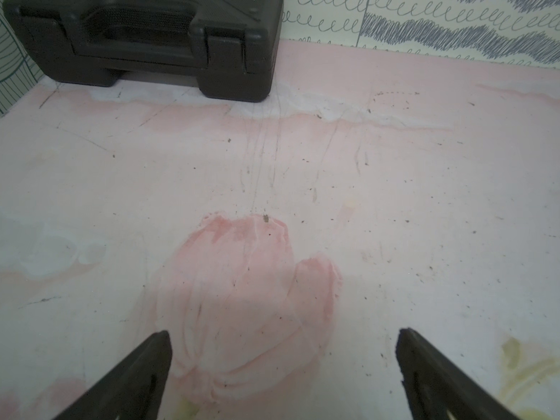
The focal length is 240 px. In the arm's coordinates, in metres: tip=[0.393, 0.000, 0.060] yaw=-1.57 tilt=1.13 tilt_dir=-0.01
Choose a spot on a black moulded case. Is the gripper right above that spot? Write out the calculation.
Black moulded case: pixel (145, 44)
Where the gripper would land: (281, 362)
Offset right in the picture ≈ -0.126 m
Offset up in the picture ≈ 0.225 m
Picture right, in the arm's axes = (cos(yaw), sin(yaw)) = (cos(-1.57), sin(-1.57)) = (0.001, -1.000)
Picture up, in the arm's axes = (-sin(yaw), cos(yaw)) = (1.000, 0.001)
Move = offset right × picture right + offset up × picture up = -0.126 × (0.001, -1.000) + 0.225 × (1.000, 0.001) = (0.225, 0.126) m
Target = tip + move = (0.393, 0.000) + (0.225, 0.126) = (0.618, 0.126) m
Distance to move = √(0.225² + 0.126²) = 0.258 m
Lined up (within 0.02 m)? 0.258 ≥ 0.02, so no
